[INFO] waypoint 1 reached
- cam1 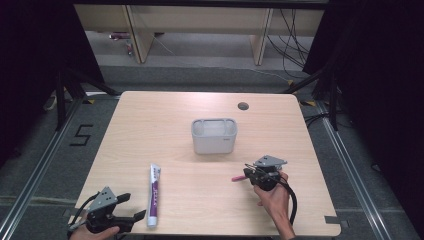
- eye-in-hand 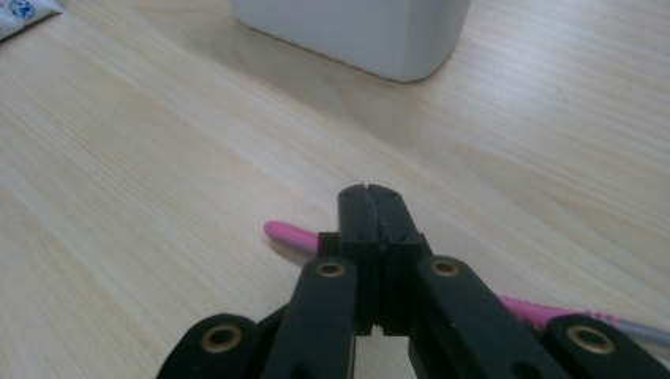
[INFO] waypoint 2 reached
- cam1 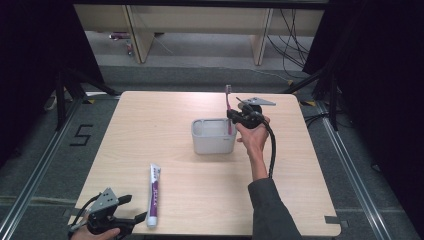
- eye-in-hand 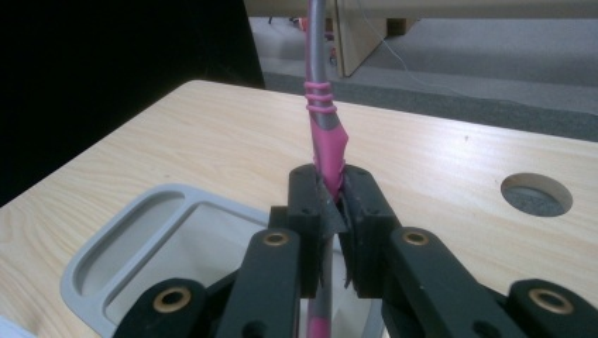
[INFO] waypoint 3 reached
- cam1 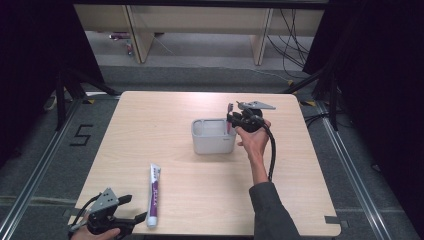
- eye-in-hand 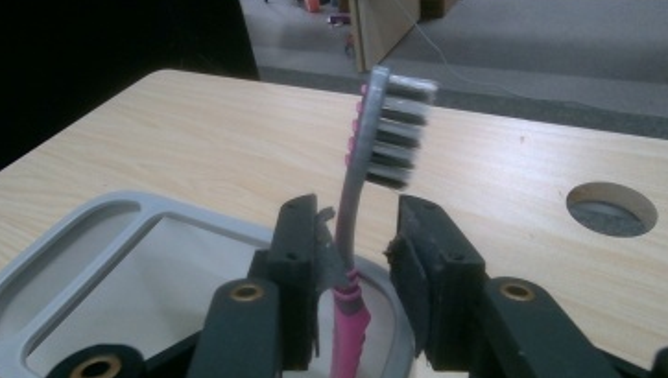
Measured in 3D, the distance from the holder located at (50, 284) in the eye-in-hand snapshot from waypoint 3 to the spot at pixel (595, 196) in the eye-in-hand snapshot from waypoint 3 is 32.5cm.
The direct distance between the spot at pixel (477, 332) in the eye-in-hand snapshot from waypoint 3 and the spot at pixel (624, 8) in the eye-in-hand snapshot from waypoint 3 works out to 227.7cm.
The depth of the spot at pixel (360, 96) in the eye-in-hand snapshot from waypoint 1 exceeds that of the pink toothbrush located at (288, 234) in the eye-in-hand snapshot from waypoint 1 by 4.6cm.
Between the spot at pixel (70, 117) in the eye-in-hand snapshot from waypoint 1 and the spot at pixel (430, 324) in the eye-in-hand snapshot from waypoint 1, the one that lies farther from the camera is the spot at pixel (70, 117) in the eye-in-hand snapshot from waypoint 1.
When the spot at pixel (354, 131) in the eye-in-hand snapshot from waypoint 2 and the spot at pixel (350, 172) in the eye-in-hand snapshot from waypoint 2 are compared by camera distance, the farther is the spot at pixel (354, 131) in the eye-in-hand snapshot from waypoint 2.
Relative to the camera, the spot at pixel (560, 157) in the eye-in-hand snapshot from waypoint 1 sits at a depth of 16.1cm.
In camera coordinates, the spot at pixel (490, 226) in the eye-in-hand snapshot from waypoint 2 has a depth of 24.6cm.
